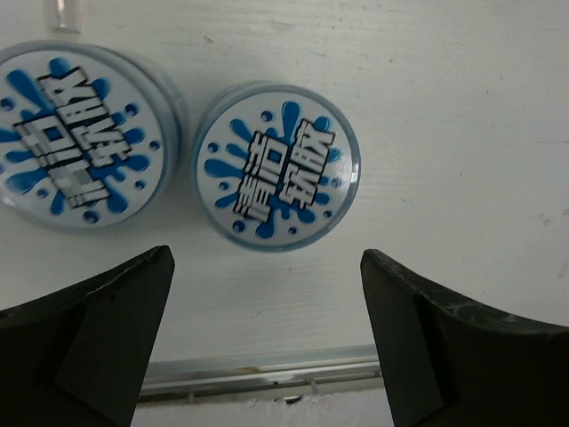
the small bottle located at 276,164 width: 6.3 centimetres
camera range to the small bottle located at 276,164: 12.8 centimetres
